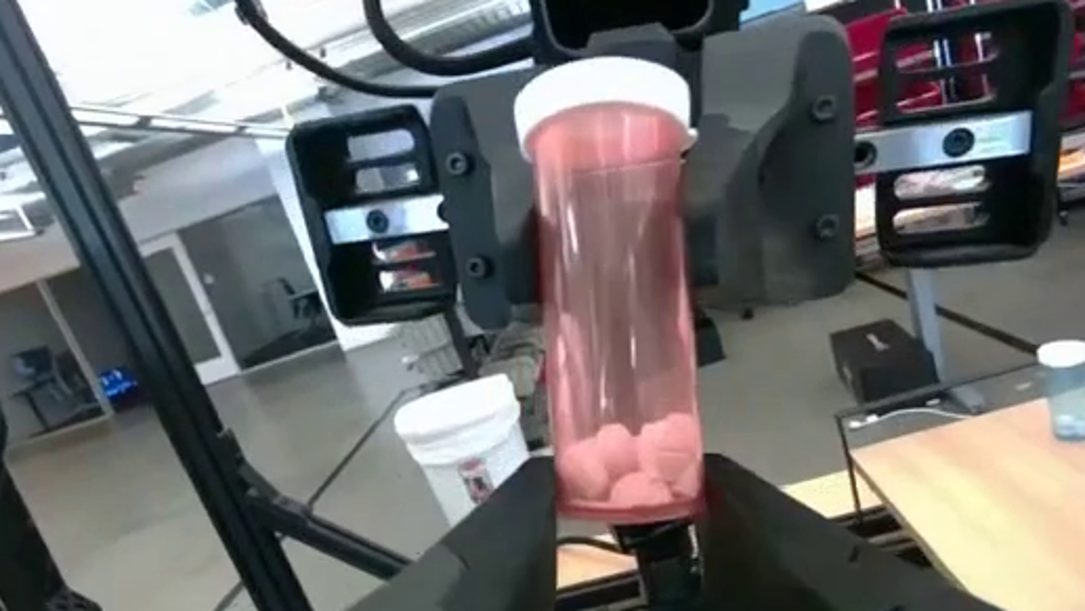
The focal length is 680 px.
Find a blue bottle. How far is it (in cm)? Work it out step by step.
Position in the image: (1065, 353)
Opposite edges: (1063, 340), (1068, 439)
Apparent size = √((1068 − 1063)² + (439 − 340)²) = 99 px
Real size ≈ 6.6 cm
Distance = focal length × real size ÷ apparent size = 680 × 6.6 ÷ 99 = 45.3 cm
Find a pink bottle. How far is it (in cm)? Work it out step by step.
Position in the image: (603, 108)
Opposite edges: (599, 57), (623, 523)
Apparent size = √((623 − 599)² + (523 − 57)²) = 467 px
Real size ≈ 7.1 cm
Distance = focal length × real size ÷ apparent size = 680 × 7.1 ÷ 467 = 10.3 cm
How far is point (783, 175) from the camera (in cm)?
15.4
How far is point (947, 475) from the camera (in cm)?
44.3
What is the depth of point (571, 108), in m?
0.104
